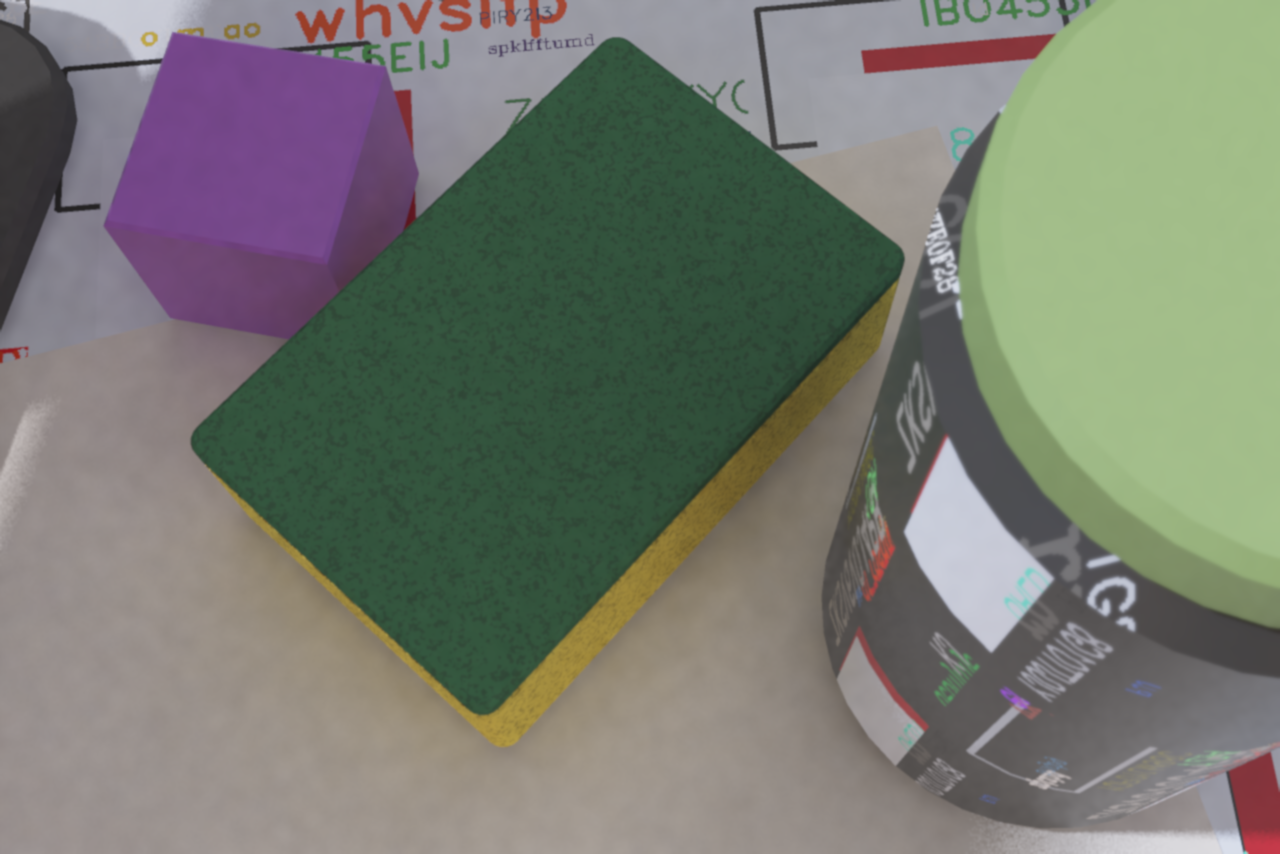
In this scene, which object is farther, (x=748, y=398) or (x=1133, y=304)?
(x=748, y=398)

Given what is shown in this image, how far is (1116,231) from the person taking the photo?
0.506ft

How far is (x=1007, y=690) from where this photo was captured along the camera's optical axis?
0.203m

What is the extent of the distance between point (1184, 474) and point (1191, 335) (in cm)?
1.4

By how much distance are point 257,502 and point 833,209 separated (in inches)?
4.44

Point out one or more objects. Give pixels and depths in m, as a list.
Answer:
- sponge [555, 383]: 0.274 m

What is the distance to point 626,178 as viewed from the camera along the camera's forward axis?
287 millimetres

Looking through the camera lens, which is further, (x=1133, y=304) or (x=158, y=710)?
(x=158, y=710)

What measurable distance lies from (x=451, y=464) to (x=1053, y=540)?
0.428 ft

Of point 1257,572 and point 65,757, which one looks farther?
point 65,757

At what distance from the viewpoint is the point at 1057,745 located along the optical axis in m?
0.213

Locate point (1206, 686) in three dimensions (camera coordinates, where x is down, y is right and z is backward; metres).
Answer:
(0.027, 0.059, -0.167)

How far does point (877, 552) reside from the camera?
0.221 m

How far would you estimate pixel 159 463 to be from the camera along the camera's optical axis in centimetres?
31.2

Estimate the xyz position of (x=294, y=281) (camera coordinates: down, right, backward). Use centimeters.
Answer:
(-2.7, -6.3, -29.1)

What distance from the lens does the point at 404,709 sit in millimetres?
294

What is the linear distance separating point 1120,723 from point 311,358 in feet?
0.494

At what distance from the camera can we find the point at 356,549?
0.264 metres
